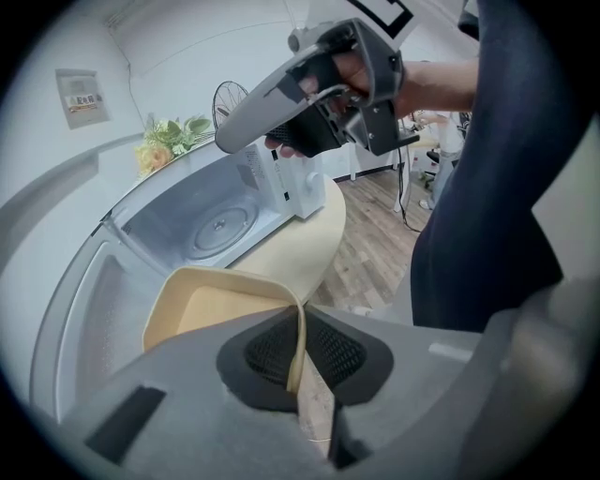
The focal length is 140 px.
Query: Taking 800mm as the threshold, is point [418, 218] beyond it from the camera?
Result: Yes.
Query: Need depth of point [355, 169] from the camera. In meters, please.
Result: Approx. 1.834m.
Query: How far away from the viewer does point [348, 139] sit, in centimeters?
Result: Approx. 13.1cm.
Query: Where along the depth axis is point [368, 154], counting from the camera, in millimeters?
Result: Approx. 1750mm.
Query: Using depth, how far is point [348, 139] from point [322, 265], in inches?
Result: Approx. 9.2in.
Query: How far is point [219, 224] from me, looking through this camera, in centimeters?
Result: Approx. 39.4cm.
